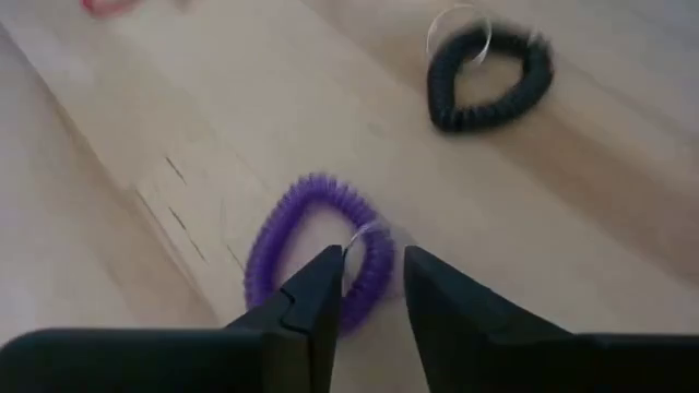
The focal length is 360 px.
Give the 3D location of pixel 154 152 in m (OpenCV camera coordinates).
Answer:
(-0.078, -0.019, 0.143)

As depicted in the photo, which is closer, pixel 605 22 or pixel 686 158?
pixel 686 158

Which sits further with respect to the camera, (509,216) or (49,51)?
(49,51)

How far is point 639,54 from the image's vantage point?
0.139 meters

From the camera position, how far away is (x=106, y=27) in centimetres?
17.5

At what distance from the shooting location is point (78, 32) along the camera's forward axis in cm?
17.5

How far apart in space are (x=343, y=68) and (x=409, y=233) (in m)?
0.077

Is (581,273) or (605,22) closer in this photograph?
(581,273)

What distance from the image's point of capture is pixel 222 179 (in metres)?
0.136

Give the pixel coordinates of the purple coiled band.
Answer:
(317, 251)

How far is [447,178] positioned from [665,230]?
71 mm

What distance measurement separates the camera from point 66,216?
136 millimetres

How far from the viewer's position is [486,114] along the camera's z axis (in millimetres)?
125

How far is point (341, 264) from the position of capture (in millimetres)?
90

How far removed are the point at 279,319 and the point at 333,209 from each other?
0.068 meters

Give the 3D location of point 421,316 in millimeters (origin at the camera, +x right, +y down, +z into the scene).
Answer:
(19, 29, 88)

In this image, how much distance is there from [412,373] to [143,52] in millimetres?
178

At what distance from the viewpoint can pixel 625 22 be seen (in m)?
0.146
